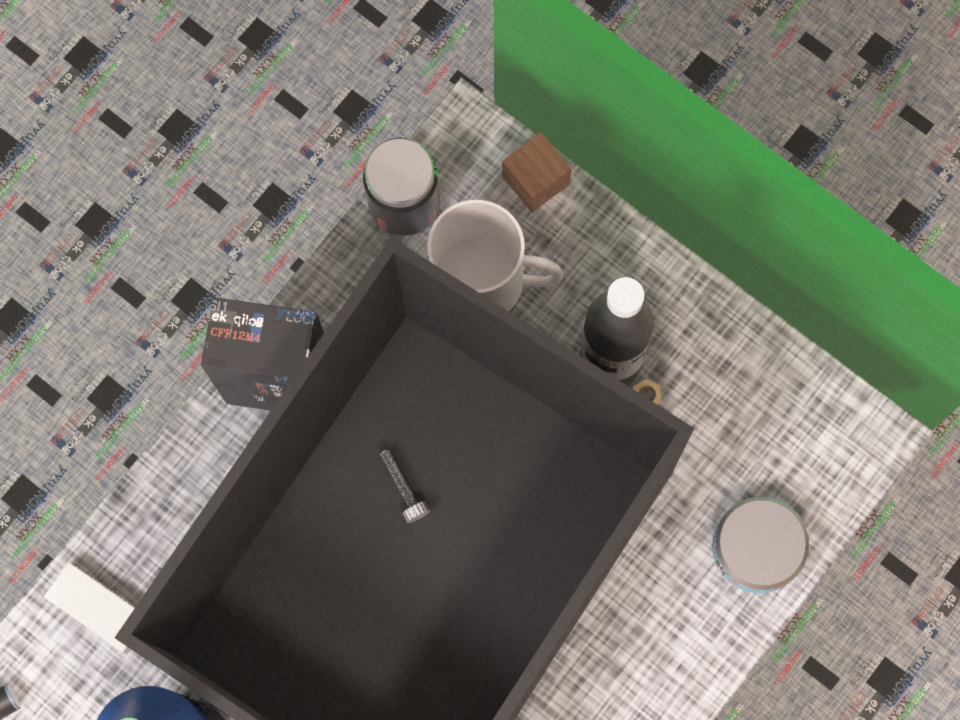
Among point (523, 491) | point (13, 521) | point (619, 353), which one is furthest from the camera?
point (13, 521)

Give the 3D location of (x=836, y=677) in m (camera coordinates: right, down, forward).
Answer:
(0.490, 0.436, 2.715)

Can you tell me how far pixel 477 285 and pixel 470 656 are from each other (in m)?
0.349

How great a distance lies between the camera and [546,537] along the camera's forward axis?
1.820 metres

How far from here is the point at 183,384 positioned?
281.9 centimetres

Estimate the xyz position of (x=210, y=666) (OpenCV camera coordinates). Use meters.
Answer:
(-0.245, 0.279, 1.796)

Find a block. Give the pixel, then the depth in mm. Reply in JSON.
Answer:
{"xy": [90, 603], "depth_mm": 1789}

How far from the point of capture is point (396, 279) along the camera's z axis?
5.677ft

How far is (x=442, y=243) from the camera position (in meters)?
1.848

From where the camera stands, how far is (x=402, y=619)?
71.02 inches

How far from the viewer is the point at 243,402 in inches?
72.12

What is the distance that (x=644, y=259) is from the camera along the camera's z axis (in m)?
1.882

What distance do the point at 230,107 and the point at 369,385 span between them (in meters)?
1.161

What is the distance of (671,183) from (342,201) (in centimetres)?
98.5

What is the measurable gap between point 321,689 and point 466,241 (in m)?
0.442

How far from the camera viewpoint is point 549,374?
5.639 ft

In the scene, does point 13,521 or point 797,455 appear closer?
point 797,455

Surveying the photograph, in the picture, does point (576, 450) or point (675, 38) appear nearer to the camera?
point (576, 450)
